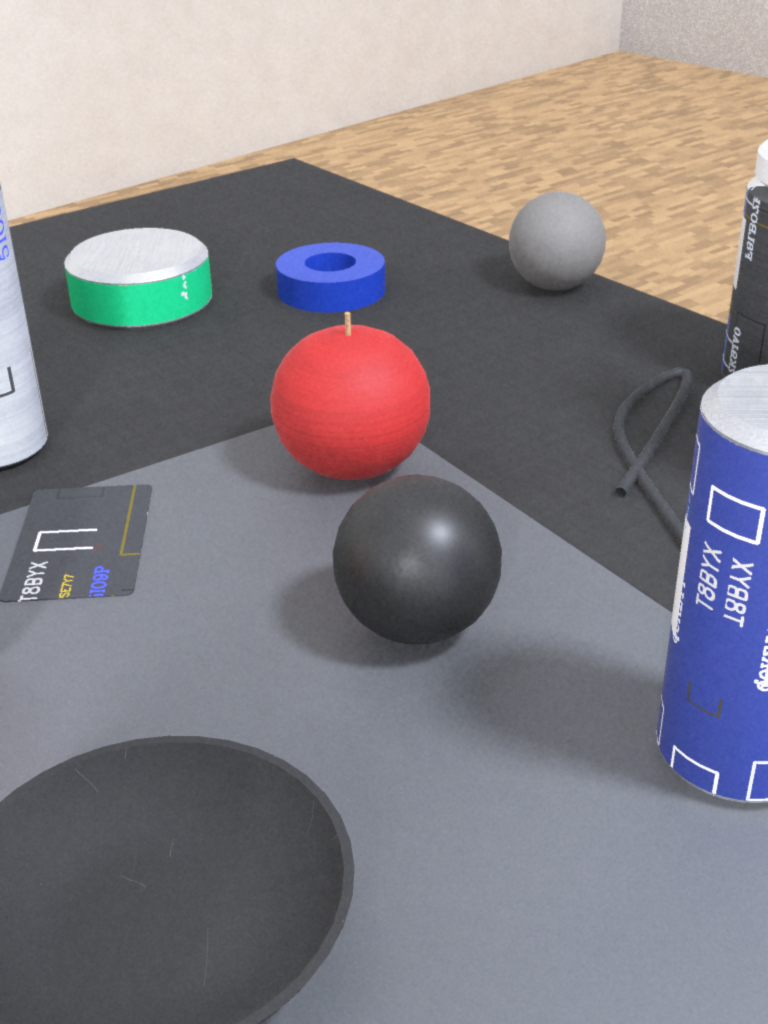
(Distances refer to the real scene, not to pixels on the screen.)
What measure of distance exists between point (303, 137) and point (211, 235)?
101.97 inches

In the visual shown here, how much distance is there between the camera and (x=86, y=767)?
384 millimetres

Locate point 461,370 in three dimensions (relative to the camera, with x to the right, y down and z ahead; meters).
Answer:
(0.042, -0.077, 0.673)

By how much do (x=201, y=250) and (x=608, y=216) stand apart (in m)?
2.163

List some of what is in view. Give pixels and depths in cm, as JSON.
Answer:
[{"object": "bowl", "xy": [167, 885], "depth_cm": 36.8}]

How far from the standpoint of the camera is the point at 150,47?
2889 millimetres

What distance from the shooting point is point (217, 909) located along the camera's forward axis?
14.18 inches

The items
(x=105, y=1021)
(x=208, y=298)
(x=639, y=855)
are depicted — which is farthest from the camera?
(x=208, y=298)

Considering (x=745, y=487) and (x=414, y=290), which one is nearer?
(x=745, y=487)

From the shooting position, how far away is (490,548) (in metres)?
0.443

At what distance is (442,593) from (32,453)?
25.4 cm

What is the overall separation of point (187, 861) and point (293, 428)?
220mm

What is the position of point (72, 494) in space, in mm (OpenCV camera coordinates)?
(-142, -8, 564)

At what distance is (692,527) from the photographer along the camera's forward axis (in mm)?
362

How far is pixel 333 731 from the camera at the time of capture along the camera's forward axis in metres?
0.429

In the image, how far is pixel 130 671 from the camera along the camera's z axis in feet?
1.504

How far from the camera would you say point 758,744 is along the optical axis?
37.8cm

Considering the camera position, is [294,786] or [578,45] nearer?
[294,786]
